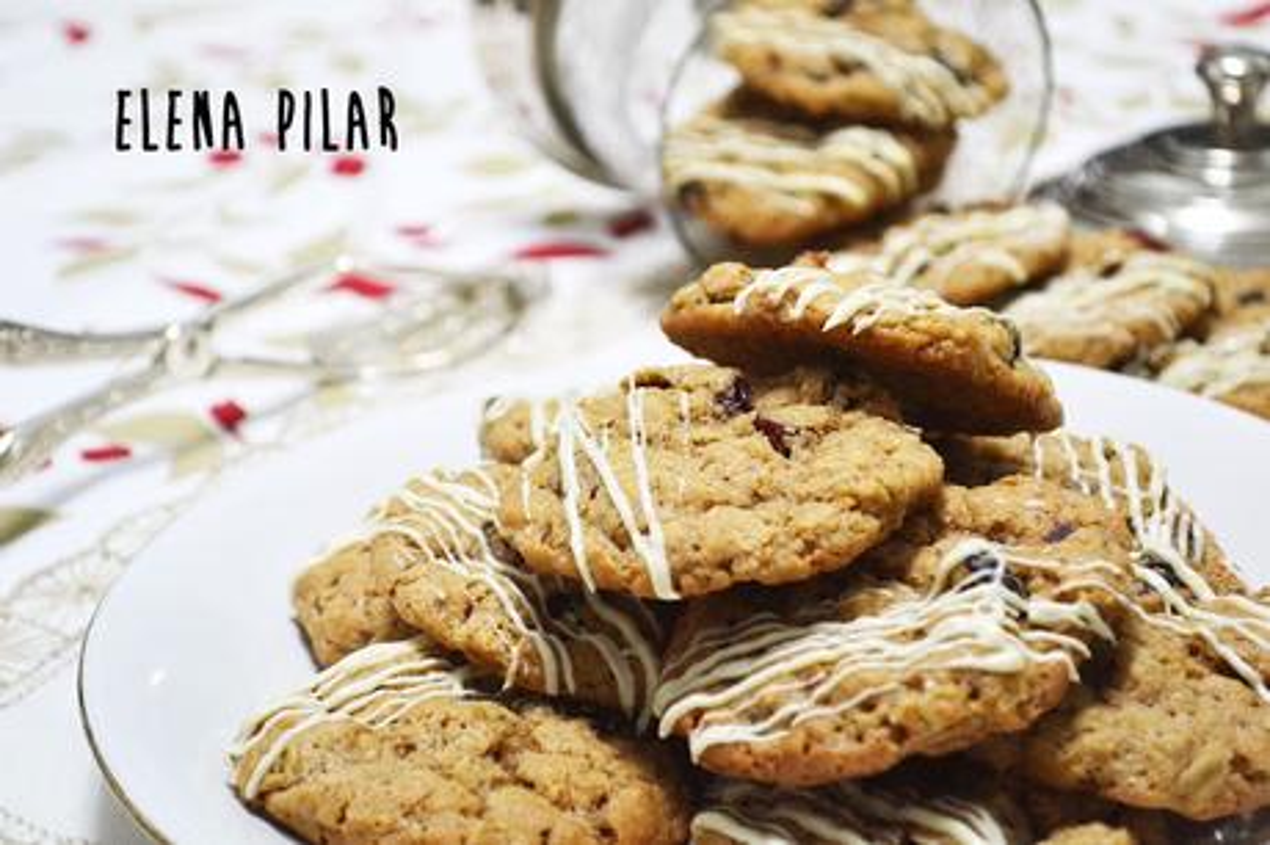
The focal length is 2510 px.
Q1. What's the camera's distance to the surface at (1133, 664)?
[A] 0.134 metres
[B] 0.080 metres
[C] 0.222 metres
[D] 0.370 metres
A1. [D] 0.370 metres

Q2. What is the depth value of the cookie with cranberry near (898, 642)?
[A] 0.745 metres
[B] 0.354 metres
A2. [B] 0.354 metres

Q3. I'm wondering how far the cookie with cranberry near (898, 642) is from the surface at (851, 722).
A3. 0.016 metres

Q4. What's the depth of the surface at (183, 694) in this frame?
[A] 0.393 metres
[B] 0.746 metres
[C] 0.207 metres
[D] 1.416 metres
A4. [A] 0.393 metres

